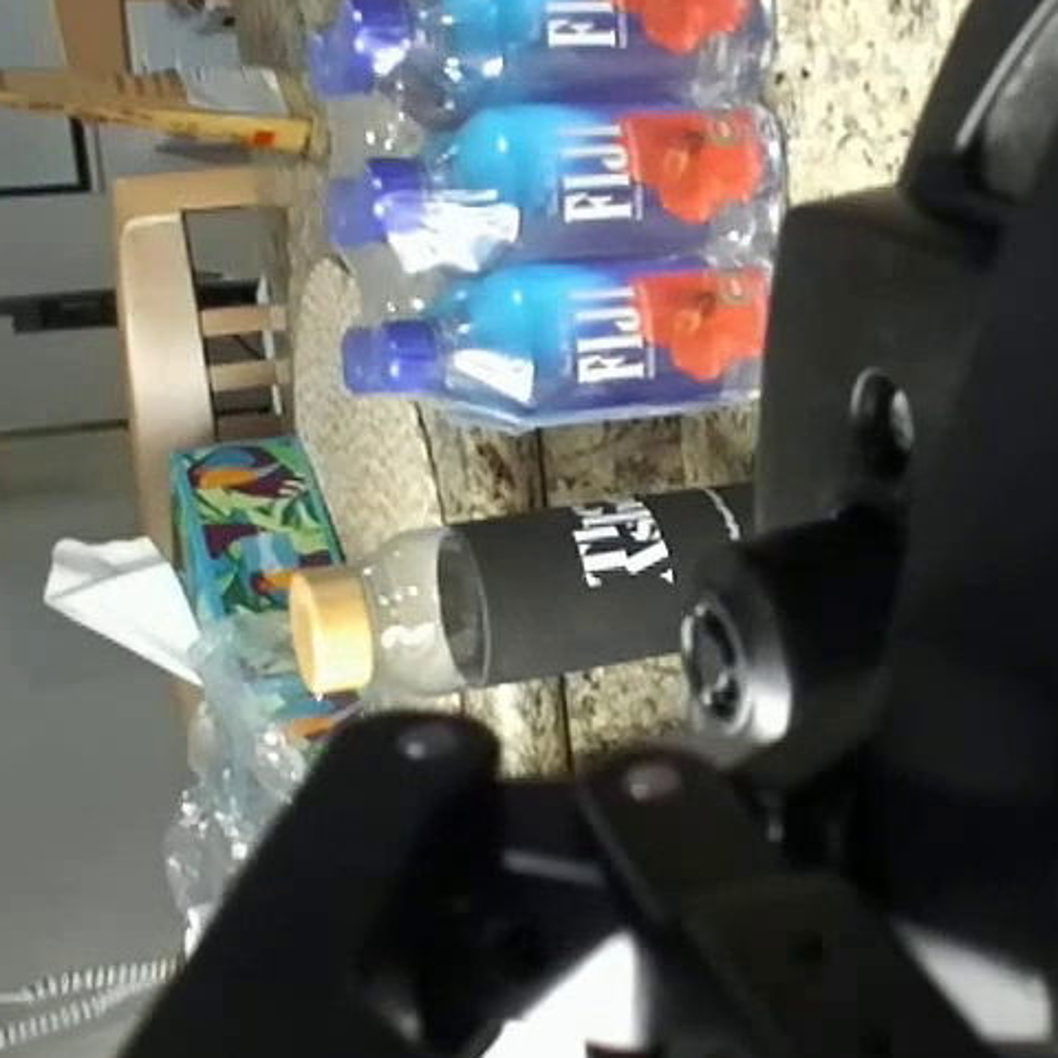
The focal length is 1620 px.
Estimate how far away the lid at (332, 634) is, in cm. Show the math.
Actual span ≈ 5.0 cm
Endpoints: (323, 567), (341, 691)
Apparent span = √((341 − 323)² + (691 − 567)²) = 125 px
Distance = focal length × actual span ÷ apparent span = 1620 × 5.0 ÷ 125 = 64.8 cm
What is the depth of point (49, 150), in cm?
356.2
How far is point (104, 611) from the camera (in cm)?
100.7
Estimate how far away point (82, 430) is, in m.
3.618
